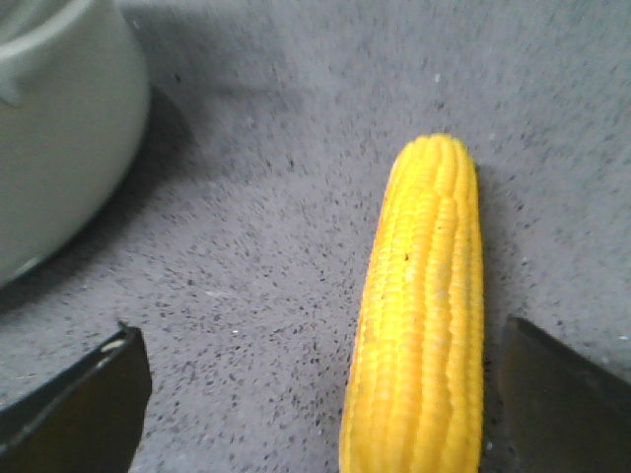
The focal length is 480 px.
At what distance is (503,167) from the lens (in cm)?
26.0

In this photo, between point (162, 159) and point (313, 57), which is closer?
point (162, 159)

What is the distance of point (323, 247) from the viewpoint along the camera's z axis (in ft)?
0.83

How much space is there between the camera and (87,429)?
80 millimetres

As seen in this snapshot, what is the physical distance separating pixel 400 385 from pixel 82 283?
18.9 centimetres

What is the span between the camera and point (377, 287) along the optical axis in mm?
193

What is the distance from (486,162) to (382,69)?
0.321 feet

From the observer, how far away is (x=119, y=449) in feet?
0.28

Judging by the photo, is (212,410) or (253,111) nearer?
(212,410)

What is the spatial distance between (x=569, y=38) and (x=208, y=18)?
0.840ft

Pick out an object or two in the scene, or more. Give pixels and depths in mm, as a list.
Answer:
- corn (424,326): 175 mm

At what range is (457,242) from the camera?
0.20 metres

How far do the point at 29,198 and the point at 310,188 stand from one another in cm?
13.9

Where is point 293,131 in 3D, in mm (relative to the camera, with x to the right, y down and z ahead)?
(-16, -59, 299)

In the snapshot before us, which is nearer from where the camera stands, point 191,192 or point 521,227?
point 521,227

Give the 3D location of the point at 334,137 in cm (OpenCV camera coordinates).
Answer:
(0.9, -5.4, 29.1)

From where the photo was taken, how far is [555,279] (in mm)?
224

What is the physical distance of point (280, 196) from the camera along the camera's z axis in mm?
276
